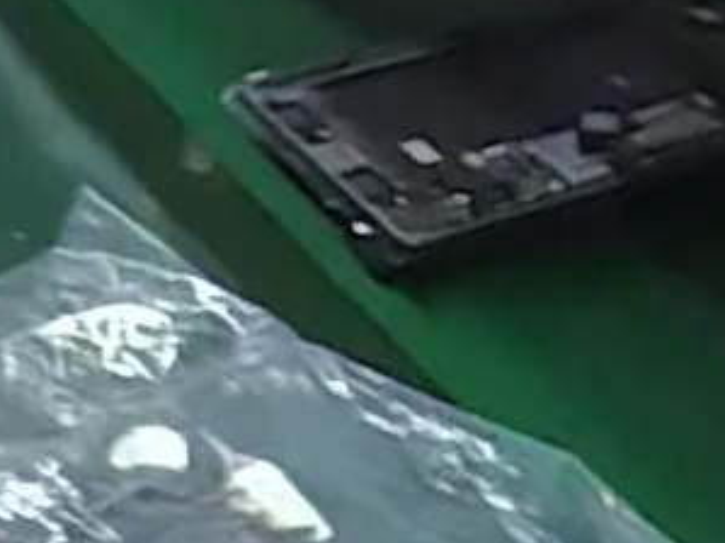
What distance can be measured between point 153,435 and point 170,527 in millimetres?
50

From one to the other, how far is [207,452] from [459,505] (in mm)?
84

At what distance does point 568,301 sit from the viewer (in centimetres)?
65.7

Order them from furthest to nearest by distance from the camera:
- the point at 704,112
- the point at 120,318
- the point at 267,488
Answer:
the point at 704,112, the point at 120,318, the point at 267,488

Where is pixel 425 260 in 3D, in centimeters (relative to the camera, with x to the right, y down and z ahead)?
(2.5, -0.4, 57.4)

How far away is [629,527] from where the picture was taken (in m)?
0.437

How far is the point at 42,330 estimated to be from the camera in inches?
20.78

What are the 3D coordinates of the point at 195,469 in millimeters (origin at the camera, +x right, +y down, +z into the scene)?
(-54, 64, 459)

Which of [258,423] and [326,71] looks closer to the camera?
[258,423]

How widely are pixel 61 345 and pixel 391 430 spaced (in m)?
0.131

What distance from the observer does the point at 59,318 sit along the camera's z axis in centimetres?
53.4

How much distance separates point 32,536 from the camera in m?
0.412

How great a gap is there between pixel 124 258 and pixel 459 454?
0.171 meters

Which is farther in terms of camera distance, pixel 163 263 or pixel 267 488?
pixel 163 263

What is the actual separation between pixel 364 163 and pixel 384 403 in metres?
0.156

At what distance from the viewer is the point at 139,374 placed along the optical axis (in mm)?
524

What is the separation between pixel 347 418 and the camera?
1.624ft

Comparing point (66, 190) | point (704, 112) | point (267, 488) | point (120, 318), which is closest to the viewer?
point (267, 488)

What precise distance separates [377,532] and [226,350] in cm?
12.4

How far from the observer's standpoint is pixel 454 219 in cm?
59.0

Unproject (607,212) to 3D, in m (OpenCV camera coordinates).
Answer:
(0.104, -0.025, 0.622)

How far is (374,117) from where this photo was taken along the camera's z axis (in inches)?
26.75

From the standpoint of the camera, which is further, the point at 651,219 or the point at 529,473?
the point at 651,219
